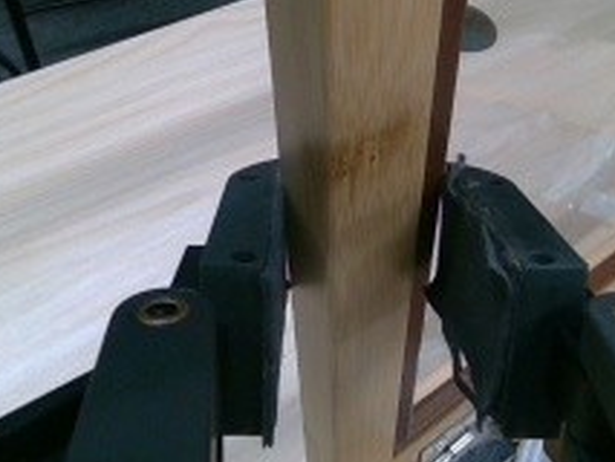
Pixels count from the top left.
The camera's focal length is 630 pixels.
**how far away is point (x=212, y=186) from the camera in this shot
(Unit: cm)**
30.5 centimeters or so.

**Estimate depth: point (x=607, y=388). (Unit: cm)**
6.6 centimeters or so.

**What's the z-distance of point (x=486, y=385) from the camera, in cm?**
Its depth is about 8.3 centimeters.

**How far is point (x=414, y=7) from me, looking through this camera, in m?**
Around 0.073 meters.

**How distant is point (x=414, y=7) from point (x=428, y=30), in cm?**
Estimated: 0.4 centimeters.

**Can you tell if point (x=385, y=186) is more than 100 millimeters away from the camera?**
No.

